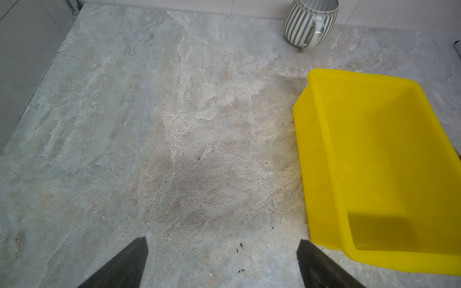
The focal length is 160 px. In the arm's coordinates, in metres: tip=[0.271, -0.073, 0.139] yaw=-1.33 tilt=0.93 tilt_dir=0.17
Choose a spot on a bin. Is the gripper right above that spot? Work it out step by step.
Bin: at (374, 149)
Where the gripper would land: (218, 232)
Offset right in the picture ≈ 0.267 m
Offset up in the picture ≈ 0.120 m
Picture right, in the arm's axes = (cos(yaw), sin(yaw)) = (cos(-1.33), sin(-1.33)) = (0.238, -0.971)
Picture up, in the arm's axes = (-sin(yaw), cos(yaw)) = (0.971, 0.238)
Move = offset right · picture right + offset up · picture up = 0.267 · (0.238, -0.971) + 0.120 · (0.971, 0.238) = (0.180, -0.231) m
Goal = tip + move = (0.271, -0.073) + (0.180, -0.231) = (0.451, -0.304) m
Length of the move = √(0.180² + (-0.231)²) = 0.293 m
Lined up (within 0.02 m)? 0.293 ≥ 0.02, so no
